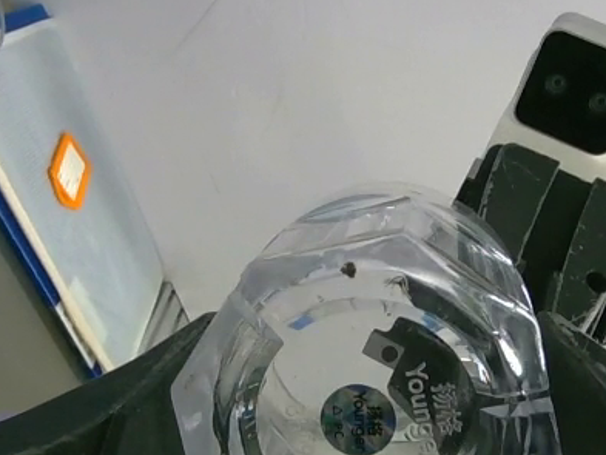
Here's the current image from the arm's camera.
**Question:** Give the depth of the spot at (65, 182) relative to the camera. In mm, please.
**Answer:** 618

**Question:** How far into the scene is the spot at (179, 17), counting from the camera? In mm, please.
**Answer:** 665

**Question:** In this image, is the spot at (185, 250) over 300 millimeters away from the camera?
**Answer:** Yes

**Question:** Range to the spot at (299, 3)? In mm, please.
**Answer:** 647

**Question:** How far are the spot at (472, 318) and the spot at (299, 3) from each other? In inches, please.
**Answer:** 23.9

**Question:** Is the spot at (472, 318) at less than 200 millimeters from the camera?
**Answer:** Yes

